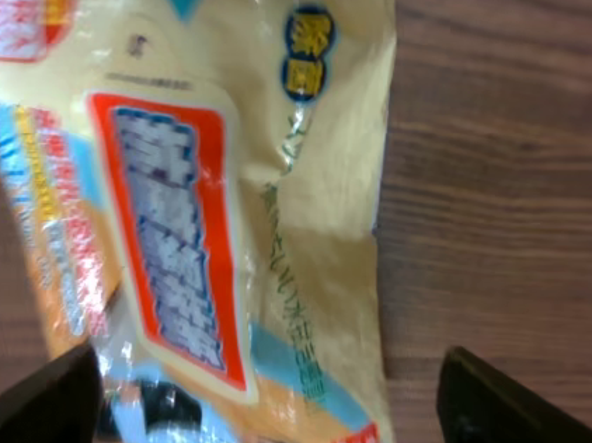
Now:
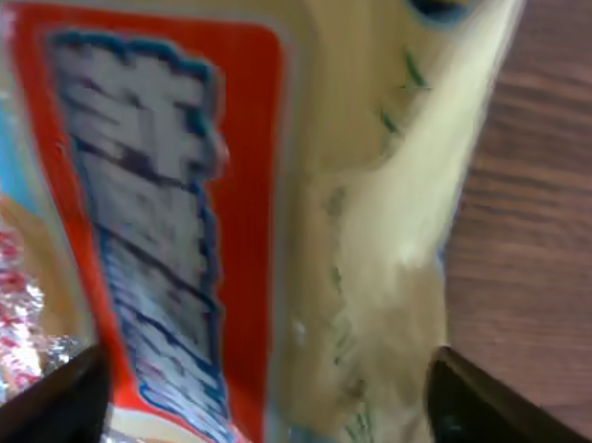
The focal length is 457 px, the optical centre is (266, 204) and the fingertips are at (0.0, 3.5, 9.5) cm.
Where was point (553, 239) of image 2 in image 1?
[453, 233]
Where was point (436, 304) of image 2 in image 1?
[370, 265]
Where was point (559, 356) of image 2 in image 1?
[471, 322]
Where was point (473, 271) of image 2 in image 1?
[396, 254]
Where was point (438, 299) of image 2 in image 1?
[371, 262]
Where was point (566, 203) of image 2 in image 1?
[459, 209]
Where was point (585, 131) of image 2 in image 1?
[465, 159]
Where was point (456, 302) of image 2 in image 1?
[386, 275]
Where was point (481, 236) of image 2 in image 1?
[399, 230]
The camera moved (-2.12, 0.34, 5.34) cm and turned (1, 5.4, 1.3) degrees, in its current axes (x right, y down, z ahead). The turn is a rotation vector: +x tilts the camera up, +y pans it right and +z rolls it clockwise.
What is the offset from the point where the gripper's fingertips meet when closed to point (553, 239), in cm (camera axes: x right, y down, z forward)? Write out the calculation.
In image 1: (453, 233)
Lens distortion: small
Without the rotation = (453, 233) rotated by (-1, -5.4, -1.3) degrees = (405, 236)
Parallax in x = 405 - 553 = -148 px
Pixels from centre = 405 - 266 = 139 px
Depth = (focal length * move right - pixels from centre * move ahead) / parallax = (457 * (-2.12) - 139 * 5.34) / (-148) = (-968.84 - 742.26) / (-148) = -1711.1 / (-148) = 11.6 cm
Right of the camera = (x - centre x) * depth / focal length = (553 - 266) * 11.6 / 457 = 7.3 cm
Down from the camera = (y - centre y) * depth / focal length = (239 - 204) * 11.6 / 457 = 0.9 cm
From the fingertips = (right, down, depth) - fingertips = (7.3, 0.9, 11.6) - (0.0, 3.5, 9.5) = (7.3, -2.6, 2.1) cm
Between the fingers? no
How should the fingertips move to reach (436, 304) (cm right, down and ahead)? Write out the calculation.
In image 1: (370, 265)
Lens distortion: small
Without the rotation = (370, 265) rotated by (-1, -5.4, -1.3) degrees = (327, 270)
Parallax in x = 327 - 436 = -109 px
Pixels from centre = 327 - 266 = 61 px
Depth = (focal length * move right - pixels from centre * move ahead) / parallax = (457 * (-2.12) - 61 * 5.34) / (-109) = (-968.84 - 325.74) / (-109) = -1294.58 / (-109) = 11.9 cm
Right of the camera = (x - centre x) * depth / focal length = (436 - 266) * 11.9 / 457 = 4.4 cm
Down from the camera = (y - centre y) * depth / focal length = (304 - 204) * 11.9 / 457 = 2.6 cm
From the fingertips = (right, down, depth) - fingertips = (4.4, 2.6, 11.9) - (0.0, 3.5, 9.5) = (4.4, -0.9, 2.4) cm
Between the fingers? no
